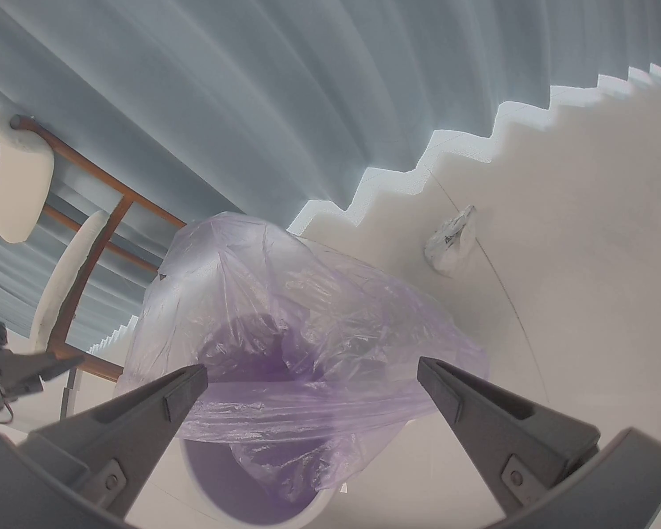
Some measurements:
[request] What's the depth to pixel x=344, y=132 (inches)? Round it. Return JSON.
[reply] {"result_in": 19}
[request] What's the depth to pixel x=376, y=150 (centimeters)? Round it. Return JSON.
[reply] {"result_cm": 49}
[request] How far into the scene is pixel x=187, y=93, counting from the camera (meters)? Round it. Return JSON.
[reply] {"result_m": 0.33}
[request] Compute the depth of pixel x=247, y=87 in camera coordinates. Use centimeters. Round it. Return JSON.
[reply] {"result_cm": 29}
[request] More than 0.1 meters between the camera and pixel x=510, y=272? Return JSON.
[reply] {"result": true}
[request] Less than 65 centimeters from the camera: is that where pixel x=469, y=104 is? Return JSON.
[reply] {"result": true}
